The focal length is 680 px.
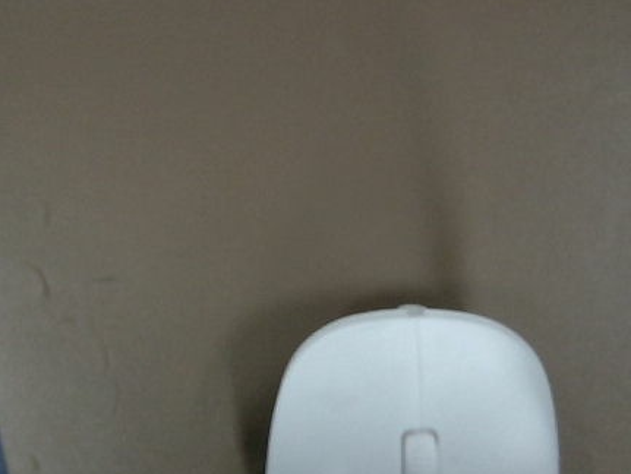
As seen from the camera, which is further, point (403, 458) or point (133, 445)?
point (133, 445)

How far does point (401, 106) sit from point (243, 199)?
1.42 inches

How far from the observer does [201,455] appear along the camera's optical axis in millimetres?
145

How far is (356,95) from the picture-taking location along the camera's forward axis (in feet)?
0.44

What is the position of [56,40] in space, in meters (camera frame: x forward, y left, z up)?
(0.131, 0.048, 0.036)

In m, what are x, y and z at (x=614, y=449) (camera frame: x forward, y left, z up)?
(0.147, -0.067, -0.048)

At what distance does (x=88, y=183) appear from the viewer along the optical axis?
135 millimetres

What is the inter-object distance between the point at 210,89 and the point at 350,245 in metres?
0.04

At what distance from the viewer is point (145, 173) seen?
0.14m

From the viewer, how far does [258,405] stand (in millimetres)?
143

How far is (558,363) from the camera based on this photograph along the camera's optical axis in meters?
0.14

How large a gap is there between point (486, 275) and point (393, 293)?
20mm

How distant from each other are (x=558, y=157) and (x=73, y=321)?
0.339ft

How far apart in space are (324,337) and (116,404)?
0.165 feet

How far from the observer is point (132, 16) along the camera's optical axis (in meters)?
0.13

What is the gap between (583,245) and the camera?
139 mm

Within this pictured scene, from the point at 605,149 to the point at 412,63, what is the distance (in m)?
0.04

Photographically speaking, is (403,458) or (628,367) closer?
(403,458)

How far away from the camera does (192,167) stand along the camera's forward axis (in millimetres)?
135

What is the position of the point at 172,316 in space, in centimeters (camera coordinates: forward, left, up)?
(14.0, 2.9, -1.6)
